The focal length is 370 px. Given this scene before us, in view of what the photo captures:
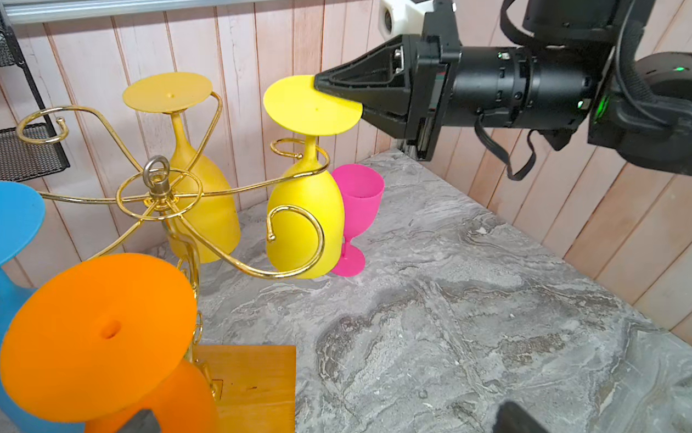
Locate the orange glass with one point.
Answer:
[96, 337]

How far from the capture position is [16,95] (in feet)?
1.429

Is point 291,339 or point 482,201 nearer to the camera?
point 291,339

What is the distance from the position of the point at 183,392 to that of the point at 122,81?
0.456 meters

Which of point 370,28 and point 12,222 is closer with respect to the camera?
point 12,222

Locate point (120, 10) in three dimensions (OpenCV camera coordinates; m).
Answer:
(-0.272, -0.231, 0.429)

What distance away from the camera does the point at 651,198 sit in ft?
2.187

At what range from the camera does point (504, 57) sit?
275 mm

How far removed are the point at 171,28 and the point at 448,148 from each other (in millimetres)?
666

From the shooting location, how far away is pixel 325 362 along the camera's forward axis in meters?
0.526

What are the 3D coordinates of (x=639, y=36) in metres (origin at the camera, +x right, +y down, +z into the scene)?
(0.183, -0.105, 0.242)

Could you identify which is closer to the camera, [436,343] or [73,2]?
[73,2]

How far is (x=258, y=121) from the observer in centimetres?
69.3

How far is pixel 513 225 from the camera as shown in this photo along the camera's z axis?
87.6 cm

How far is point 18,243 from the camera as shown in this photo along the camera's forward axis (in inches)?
7.18

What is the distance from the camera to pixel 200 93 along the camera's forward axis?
32.3cm

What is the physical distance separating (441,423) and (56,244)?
0.615 m

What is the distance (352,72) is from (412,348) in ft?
1.321
